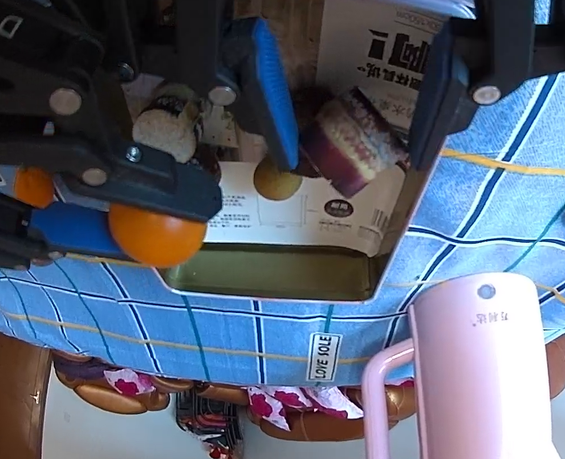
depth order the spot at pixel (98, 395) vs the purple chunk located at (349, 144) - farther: The spot at pixel (98, 395)
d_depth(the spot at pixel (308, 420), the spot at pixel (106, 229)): 8.3ft
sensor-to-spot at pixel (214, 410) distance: 11.7ft
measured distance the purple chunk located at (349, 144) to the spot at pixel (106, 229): 0.3ft
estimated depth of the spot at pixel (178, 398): 12.5ft
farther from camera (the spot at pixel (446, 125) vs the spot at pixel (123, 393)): The spot at pixel (123, 393)
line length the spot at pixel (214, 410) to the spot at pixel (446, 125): 13.6ft
